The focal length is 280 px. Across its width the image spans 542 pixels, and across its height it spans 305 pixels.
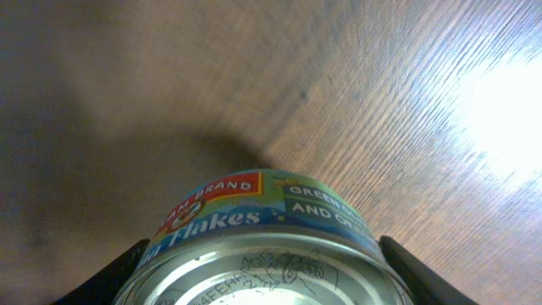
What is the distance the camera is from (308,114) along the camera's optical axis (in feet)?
0.365

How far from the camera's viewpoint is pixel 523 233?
122mm

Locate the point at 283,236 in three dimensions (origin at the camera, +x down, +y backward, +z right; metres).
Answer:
(0.020, -0.064, 0.003)

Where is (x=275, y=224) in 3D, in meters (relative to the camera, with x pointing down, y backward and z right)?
(0.017, -0.065, 0.002)

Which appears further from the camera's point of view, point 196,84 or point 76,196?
point 76,196

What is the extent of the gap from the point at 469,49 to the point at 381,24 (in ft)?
0.110

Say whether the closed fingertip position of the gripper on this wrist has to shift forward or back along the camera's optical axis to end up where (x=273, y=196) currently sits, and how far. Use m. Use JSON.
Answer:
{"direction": "back", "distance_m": 0.020}

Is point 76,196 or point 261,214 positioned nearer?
point 261,214

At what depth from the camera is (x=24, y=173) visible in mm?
131

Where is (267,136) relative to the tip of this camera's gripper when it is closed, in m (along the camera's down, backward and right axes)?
(-0.041, -0.021, 0.000)

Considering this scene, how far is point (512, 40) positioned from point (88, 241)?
20.5cm

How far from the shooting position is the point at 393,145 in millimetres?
113

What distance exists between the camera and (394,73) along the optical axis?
4.07 inches

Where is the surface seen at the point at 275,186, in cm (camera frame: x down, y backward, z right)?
(1.0, -8.0, 0.2)

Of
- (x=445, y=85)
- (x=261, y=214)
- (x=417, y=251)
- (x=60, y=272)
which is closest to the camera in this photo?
(x=261, y=214)

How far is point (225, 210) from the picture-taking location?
0.234 feet

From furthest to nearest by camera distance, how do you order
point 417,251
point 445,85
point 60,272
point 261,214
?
point 60,272 > point 417,251 > point 445,85 > point 261,214

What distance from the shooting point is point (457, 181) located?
116mm

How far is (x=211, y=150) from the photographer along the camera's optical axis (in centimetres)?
12.0

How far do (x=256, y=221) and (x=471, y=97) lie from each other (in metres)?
0.097

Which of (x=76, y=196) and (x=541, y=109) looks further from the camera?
(x=76, y=196)

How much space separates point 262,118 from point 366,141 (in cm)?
4.4

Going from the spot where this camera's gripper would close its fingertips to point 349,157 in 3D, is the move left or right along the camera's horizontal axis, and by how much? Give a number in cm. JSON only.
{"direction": "right", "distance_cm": 3.4}

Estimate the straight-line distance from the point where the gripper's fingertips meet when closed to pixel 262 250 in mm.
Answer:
30

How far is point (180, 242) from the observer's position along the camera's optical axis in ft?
0.218

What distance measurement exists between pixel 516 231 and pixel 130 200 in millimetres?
178
